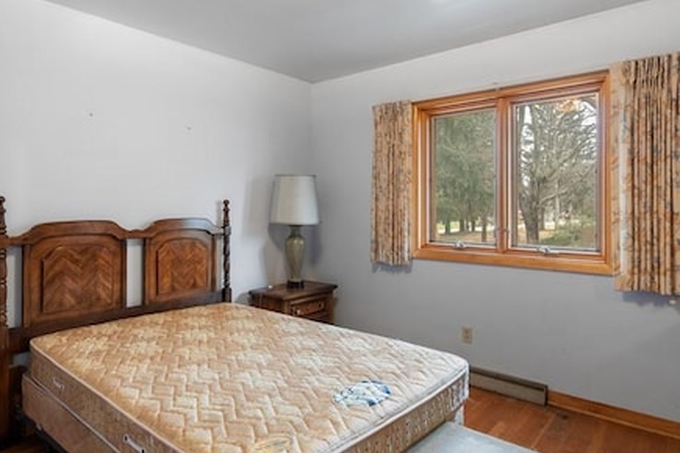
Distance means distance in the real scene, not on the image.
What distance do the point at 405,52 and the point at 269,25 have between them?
1.10 metres

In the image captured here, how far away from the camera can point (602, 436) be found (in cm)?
270

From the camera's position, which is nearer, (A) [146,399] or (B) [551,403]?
(A) [146,399]

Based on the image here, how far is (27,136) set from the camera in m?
2.30

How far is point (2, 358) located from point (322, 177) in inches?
108

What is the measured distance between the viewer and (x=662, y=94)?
2574 millimetres

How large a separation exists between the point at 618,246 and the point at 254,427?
93.0 inches

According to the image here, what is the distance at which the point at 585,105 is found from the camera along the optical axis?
9.84 ft

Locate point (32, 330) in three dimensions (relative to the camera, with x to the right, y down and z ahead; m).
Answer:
(-1.67, 0.56, 2.29)

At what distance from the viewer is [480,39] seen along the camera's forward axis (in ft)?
10.4

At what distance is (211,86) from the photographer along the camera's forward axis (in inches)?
129

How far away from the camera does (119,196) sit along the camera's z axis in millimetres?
2737

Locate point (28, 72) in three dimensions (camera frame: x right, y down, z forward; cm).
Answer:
(-172, -85, 229)

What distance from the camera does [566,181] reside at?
3.09m

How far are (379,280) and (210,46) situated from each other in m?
2.25

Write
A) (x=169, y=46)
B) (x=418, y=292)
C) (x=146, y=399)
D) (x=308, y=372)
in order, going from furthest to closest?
(x=418, y=292), (x=169, y=46), (x=308, y=372), (x=146, y=399)

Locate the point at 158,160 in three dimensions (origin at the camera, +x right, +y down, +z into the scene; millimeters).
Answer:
(-1248, -456, 2946)

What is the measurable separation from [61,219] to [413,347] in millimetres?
2081

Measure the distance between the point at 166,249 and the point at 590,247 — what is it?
2.73m

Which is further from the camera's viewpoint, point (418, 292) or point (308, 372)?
point (418, 292)

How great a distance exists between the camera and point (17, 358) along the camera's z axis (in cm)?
226

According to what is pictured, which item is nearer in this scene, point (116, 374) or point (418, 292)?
point (116, 374)

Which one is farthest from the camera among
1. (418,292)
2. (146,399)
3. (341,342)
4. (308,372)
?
(418,292)
